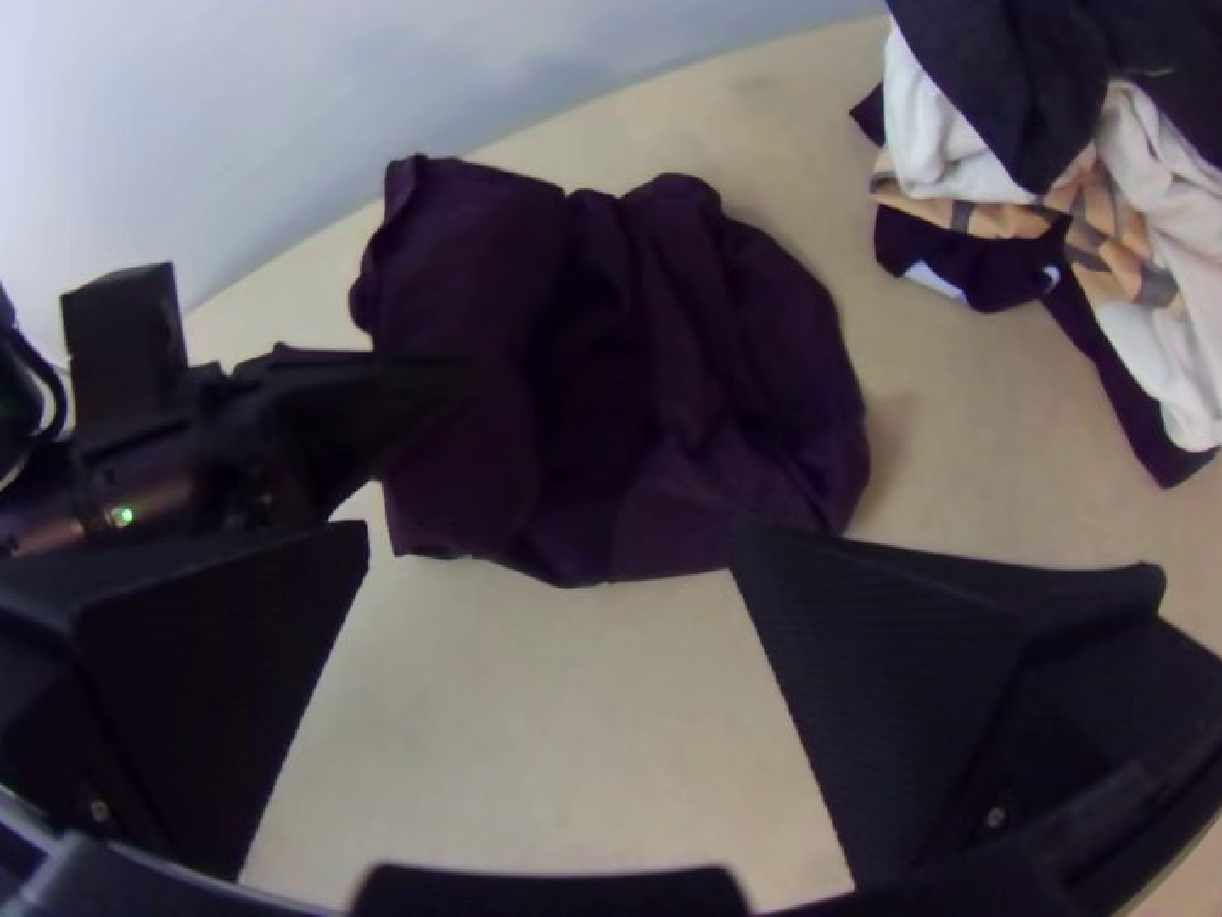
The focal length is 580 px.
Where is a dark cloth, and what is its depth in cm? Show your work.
Position in the image: (657, 428)
Endpoints: (595, 580), (622, 197)
Size in pixels = √((622 − 595)² + (580 − 197)²) = 384 px
Real size ≈ 20.9 cm
Depth = focal length × real size ÷ size in pixels = 580 × 20.9 ÷ 384 = 31.6 cm
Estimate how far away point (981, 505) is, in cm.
22.6
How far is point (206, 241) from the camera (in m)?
0.599
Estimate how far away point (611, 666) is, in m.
0.302
